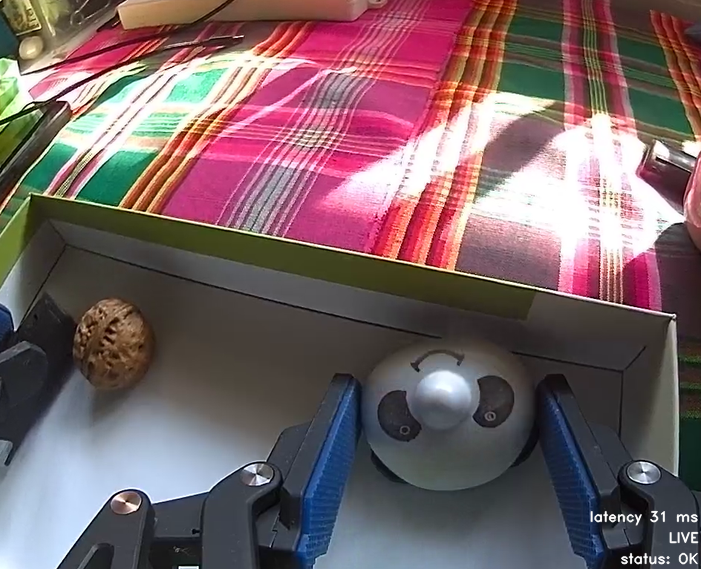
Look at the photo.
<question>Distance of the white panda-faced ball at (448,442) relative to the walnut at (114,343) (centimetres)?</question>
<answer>Approximately 10.4 cm.</answer>
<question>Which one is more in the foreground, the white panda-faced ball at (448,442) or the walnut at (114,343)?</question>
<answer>The white panda-faced ball.</answer>
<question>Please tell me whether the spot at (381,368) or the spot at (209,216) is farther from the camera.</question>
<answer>The spot at (209,216).</answer>
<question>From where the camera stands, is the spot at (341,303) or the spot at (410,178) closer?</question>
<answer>The spot at (341,303).</answer>
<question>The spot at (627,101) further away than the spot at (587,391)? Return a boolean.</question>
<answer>True</answer>
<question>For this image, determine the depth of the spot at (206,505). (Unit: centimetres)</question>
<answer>Approximately 7.4 cm.</answer>
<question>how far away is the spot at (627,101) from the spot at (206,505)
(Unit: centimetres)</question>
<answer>Approximately 25.7 cm.</answer>
